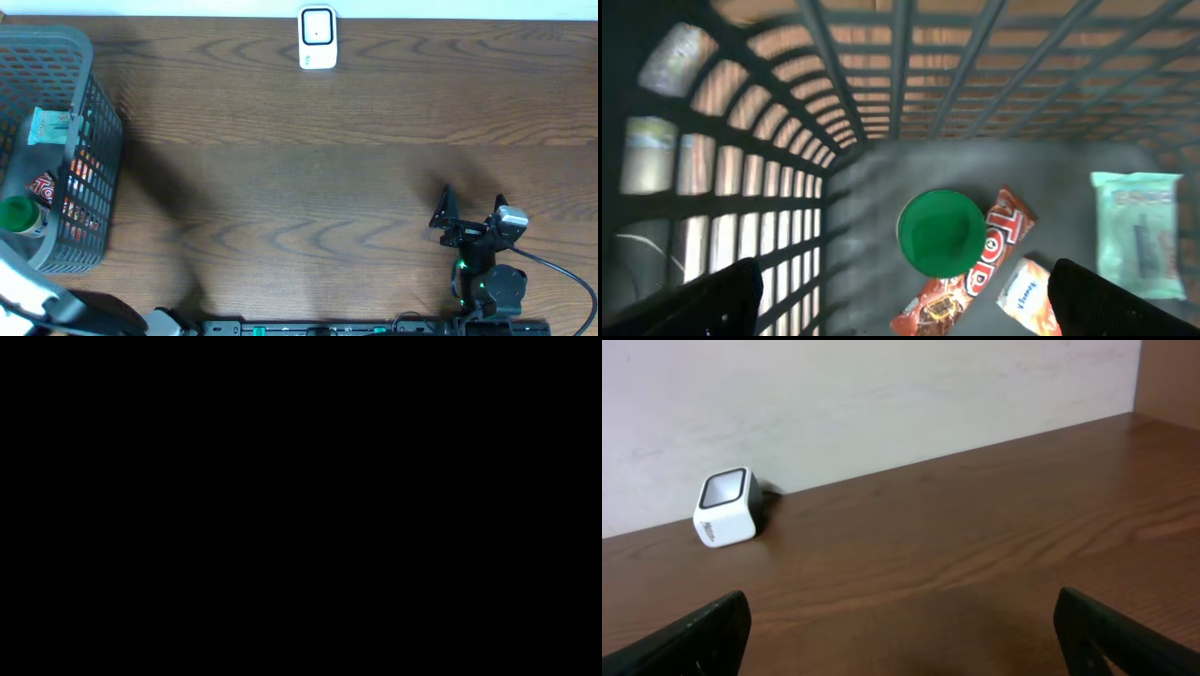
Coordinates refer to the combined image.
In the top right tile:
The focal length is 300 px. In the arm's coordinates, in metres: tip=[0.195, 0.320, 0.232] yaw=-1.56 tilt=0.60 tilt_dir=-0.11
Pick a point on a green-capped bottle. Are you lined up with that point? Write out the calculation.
Green-capped bottle: at (942, 231)
Going straight down, the gripper lands at: (884, 230)
Gap right in the image ≈ 0.040 m
Gap up in the image ≈ 0.005 m
Image right, in the arm's axes = (cos(yaw), sin(yaw)) = (cos(-1.56), sin(-1.56)) = (0.011, -1.000)
Image up, in the arm's axes = (-sin(yaw), cos(yaw)) = (1.000, 0.011)
Move = gap right * image right + gap up * image up = 0.040 * (0.011, -1.000) + 0.005 * (1.000, 0.011) = (0.005, -0.040) m
Goal = tip + move = (0.195, 0.320) + (0.005, -0.040) = (0.200, 0.280) m
Distance to move = sqrt(0.005^2 + (-0.040)^2) = 0.040 m
Lined up (within 0.02 m)? 0.040 >= 0.02, so no
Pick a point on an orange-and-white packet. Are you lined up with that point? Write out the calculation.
Orange-and-white packet: at (1027, 294)
Going straight down, the gripper lands at: (884, 230)
Gap right in the image ≈ 0.129 m
Gap up in the image ≈ -0.054 m
Image right, in the arm's axes = (cos(yaw), sin(yaw)) = (cos(-1.56), sin(-1.56)) = (0.011, -1.000)
Image up, in the arm's axes = (-sin(yaw), cos(yaw)) = (1.000, 0.011)
Move = gap right * image right + gap up * image up = 0.129 * (0.011, -1.000) + (-0.054) * (1.000, 0.011) = (-0.053, -0.130) m
Goal = tip + move = (0.195, 0.320) + (-0.053, -0.130) = (0.142, 0.190) m
Distance to move = sqrt((-0.053)^2 + (-0.130)^2) = 0.140 m
Lined up (within 0.02 m)? 0.140 >= 0.02, so no
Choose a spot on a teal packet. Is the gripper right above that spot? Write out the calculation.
Teal packet: at (1135, 232)
Going straight down, the gripper lands at: (884, 230)
Gap right in the image ≈ 0.239 m
Gap up in the image ≈ -0.001 m
Image right, in the arm's axes = (cos(yaw), sin(yaw)) = (cos(-1.56), sin(-1.56)) = (0.011, -1.000)
Image up, in the arm's axes = (-sin(yaw), cos(yaw)) = (1.000, 0.011)
Move = gap right * image right + gap up * image up = 0.239 * (0.011, -1.000) + (-0.001) * (1.000, 0.011) = (0.002, -0.239) m
Goal = tip + move = (0.195, 0.320) + (0.002, -0.239) = (0.197, 0.081) m
Distance to move = sqrt(0.002^2 + (-0.239)^2) = 0.239 m
Lined up (within 0.02 m)? 0.239 >= 0.02, so no
